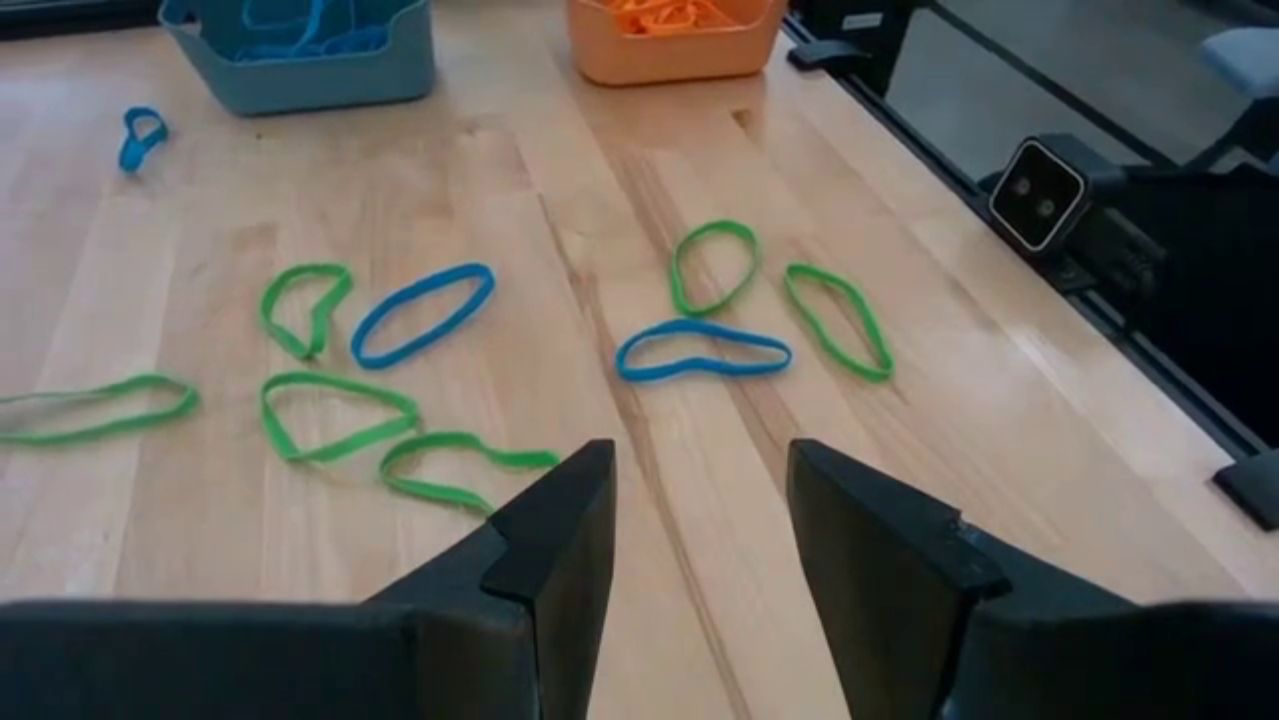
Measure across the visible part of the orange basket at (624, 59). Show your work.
Physical size ~ 13.5 cm
Edge pixels: (572, 43), (772, 43)
Size in pixels = 772 - 572 = 200 px
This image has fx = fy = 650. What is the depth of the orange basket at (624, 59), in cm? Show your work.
Depth = focal length * physical size / size in pixels = 650 * 13.5 / 200 = 43.9 cm
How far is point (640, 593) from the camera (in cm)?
22.1
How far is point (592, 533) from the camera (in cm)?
8.1
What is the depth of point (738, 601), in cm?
22.0
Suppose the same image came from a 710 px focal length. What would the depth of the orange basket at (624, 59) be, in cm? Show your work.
Depth = focal length * physical size / size in pixels = 710 * 13.5 / 200 = 47.9 cm
